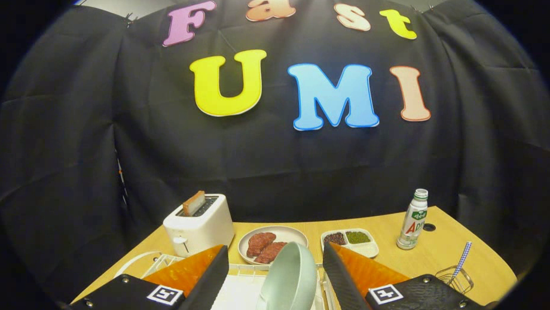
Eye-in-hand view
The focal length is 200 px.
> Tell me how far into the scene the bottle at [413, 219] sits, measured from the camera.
378 millimetres
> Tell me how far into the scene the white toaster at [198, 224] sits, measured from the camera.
385 millimetres
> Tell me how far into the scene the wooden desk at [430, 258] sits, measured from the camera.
312 millimetres
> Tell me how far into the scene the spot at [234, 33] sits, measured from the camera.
724 millimetres
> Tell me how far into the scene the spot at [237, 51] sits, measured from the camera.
730 millimetres
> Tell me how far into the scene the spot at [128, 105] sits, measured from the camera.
759 millimetres
